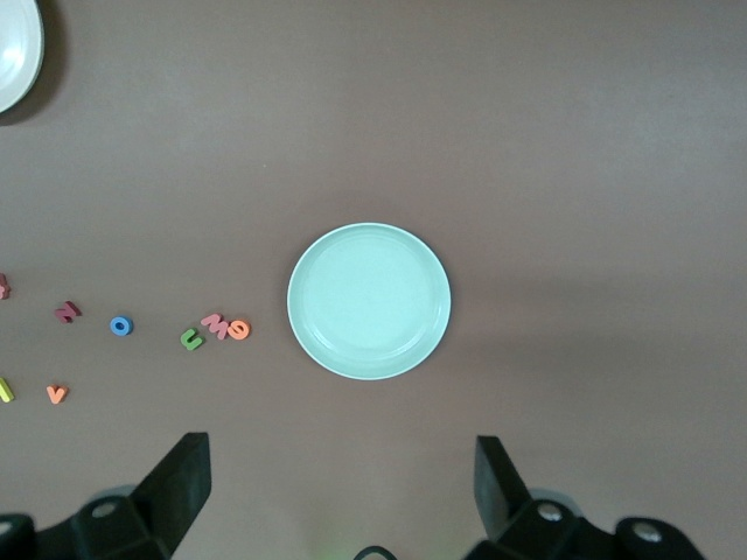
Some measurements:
[request] How much lateral travel brings the tool tip in line with the plate at 369,296, in inches? Leave out the unit. Use signs: + is right.
[reply] +0.2
[request] What is the projected distance from the fingertips to the plate at 369,296 along the approach direction, in inches? Leave out the unit.
[reply] 16.0
